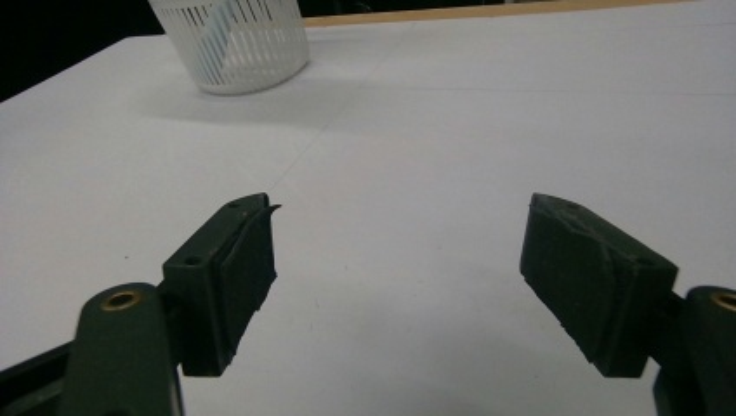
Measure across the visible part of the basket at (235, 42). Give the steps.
Real span ≈ 11.8 cm
Edges: (176, 47), (308, 47)
Span in the image = 308 − 176 = 132 px
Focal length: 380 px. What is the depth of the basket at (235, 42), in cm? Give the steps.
Distance = focal length × real span ÷ span in the image = 380 × 11.8 ÷ 132 = 34.0 cm
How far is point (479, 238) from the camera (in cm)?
18.0
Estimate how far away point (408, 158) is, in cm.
23.4
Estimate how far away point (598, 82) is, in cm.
25.8
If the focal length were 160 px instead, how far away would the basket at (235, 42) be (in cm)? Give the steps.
Distance = focal length × real span ÷ span in the image = 160 × 11.8 ÷ 132 = 14.3 cm
